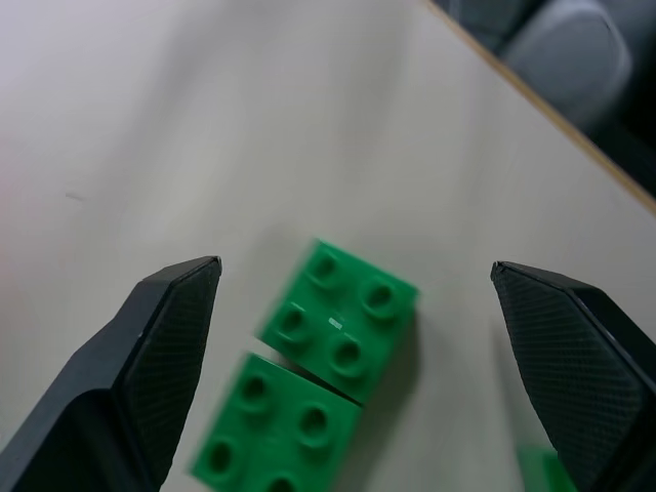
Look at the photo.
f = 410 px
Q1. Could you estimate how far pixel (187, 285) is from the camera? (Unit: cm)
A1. approx. 7.9cm

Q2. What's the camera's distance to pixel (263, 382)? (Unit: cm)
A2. approx. 9.8cm

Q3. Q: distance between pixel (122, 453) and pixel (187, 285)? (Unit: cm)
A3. approx. 3.0cm

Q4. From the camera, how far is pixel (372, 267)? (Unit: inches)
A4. approx. 4.2in

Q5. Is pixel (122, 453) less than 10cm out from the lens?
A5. yep

